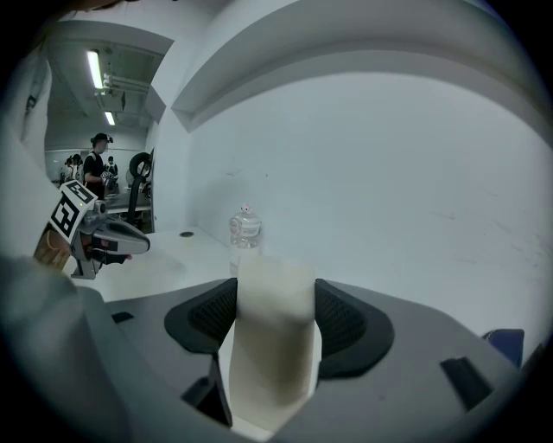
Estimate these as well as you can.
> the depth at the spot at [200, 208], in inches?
Around 23.2 inches.
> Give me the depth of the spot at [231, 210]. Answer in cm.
Around 43.8 centimeters.
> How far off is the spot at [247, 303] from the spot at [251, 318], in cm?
Around 1.2 centimeters.
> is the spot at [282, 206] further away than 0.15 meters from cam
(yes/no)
Yes.
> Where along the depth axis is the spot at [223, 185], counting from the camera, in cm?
Around 45.1 centimeters.
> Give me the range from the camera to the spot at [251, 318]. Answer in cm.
Around 7.8 centimeters.
